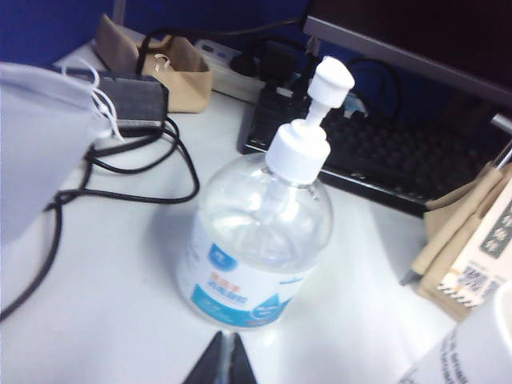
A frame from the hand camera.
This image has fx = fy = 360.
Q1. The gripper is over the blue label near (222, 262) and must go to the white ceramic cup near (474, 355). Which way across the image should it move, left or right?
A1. right

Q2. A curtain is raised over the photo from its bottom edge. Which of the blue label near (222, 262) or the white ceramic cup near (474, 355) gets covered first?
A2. the white ceramic cup

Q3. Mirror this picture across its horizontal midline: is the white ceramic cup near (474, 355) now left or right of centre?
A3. right

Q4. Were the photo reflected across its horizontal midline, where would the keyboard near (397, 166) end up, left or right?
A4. right

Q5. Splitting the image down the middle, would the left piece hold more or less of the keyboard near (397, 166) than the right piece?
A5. less

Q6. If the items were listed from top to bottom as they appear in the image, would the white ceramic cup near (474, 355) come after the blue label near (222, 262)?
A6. yes

